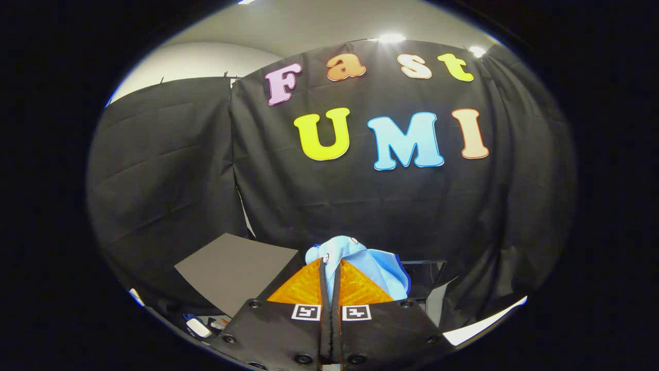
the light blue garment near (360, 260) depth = 0.136 m
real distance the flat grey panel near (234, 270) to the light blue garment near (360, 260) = 0.422 m
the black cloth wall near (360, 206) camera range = 0.914 m
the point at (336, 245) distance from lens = 0.148 m
